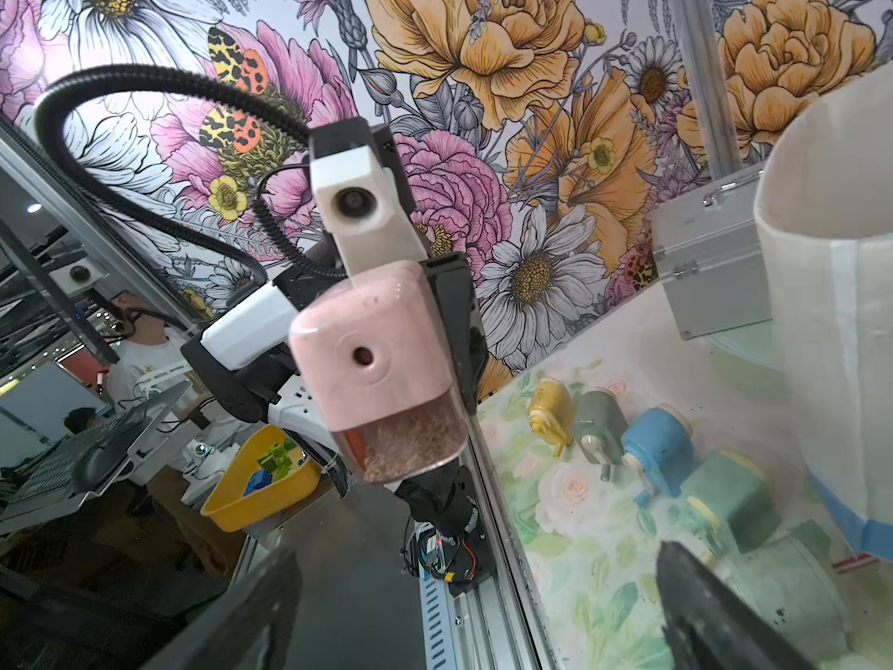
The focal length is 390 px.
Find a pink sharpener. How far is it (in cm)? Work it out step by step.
Pixel: (368, 341)
Edge pixels: (315, 401), (449, 350)
Size in the image = sqrt((449 - 315)**2 + (401 - 350)**2) = 143 px
True size ~ 5.6 cm
Depth = focal length * true size / size in the image = 390 * 5.6 / 143 = 15.3 cm
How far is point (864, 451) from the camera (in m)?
0.234
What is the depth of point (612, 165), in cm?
75.9
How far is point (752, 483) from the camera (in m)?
0.358
